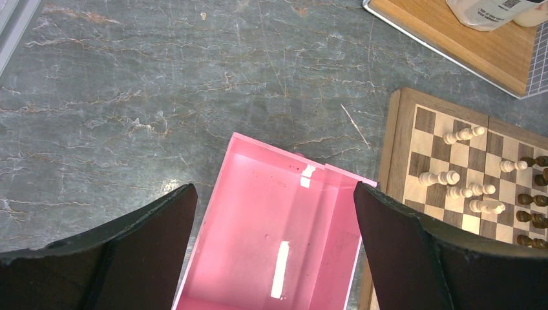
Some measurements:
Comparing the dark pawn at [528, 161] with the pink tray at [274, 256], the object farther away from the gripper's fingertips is the dark pawn.
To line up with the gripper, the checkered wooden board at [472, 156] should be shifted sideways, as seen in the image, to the left.
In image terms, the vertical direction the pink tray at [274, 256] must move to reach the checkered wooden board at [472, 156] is up.
